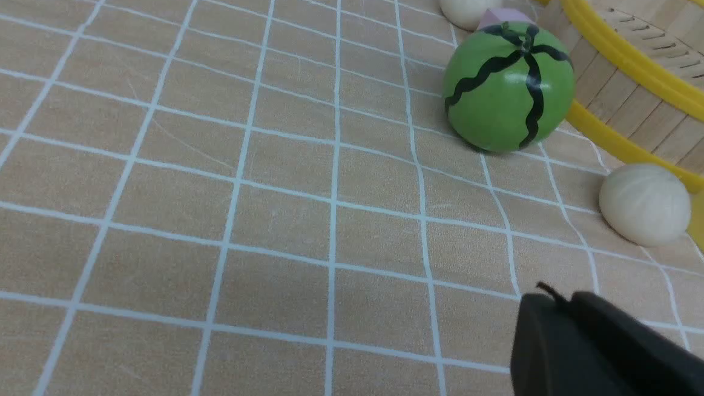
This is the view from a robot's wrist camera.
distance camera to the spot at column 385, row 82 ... 14 inches
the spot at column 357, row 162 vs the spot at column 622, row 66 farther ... the spot at column 622, row 66
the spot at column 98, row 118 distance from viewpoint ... 10 inches
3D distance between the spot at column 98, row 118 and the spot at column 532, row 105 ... 9 inches
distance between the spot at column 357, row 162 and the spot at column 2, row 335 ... 7 inches
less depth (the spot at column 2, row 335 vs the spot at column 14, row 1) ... the spot at column 2, row 335
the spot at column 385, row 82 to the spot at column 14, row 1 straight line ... 9 inches
